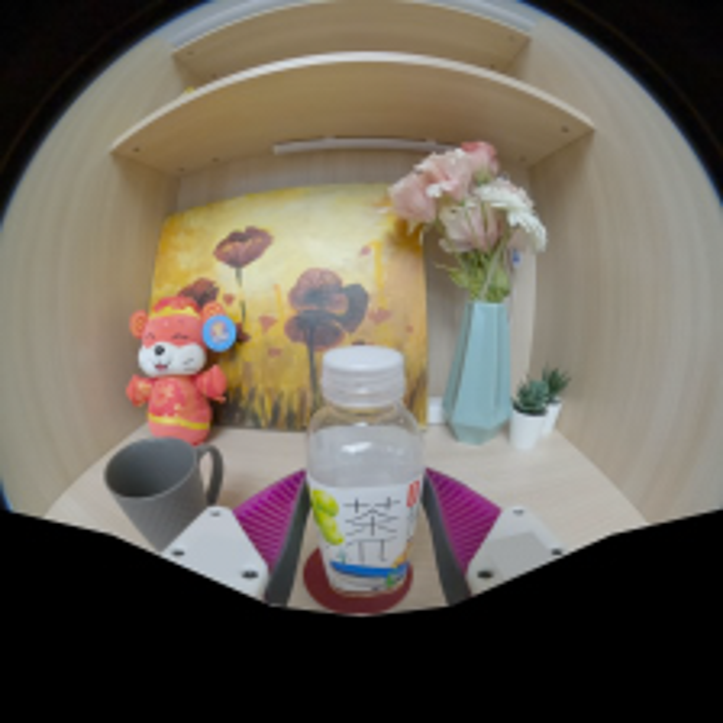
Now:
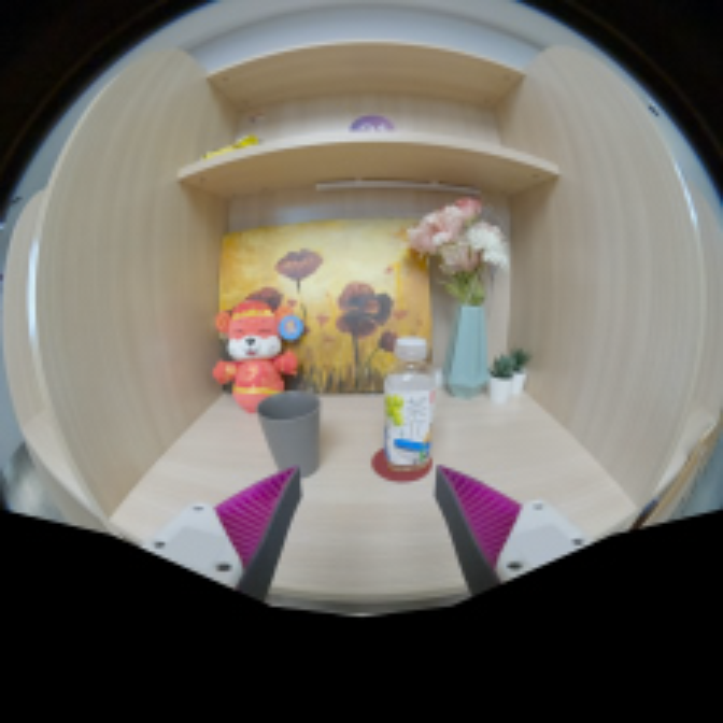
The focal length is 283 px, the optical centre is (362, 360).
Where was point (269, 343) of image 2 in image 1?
[185, 354]
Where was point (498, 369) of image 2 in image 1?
[526, 400]
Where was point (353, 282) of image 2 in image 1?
[312, 269]
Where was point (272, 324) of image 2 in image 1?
[193, 327]
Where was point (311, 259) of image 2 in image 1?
[258, 240]
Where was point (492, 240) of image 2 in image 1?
[518, 203]
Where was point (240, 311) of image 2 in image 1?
[157, 309]
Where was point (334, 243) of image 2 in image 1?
[289, 217]
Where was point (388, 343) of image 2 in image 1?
hidden
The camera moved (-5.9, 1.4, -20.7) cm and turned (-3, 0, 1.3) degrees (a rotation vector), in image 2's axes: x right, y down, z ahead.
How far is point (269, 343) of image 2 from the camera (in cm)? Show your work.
In image 1: (185, 354)
Lens distortion: too large to triangulate
Depth by eye ≈ 53.5 cm
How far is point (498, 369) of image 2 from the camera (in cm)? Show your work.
In image 1: (526, 400)
Lens distortion: too large to triangulate
Depth by eye ≈ 56.3 cm
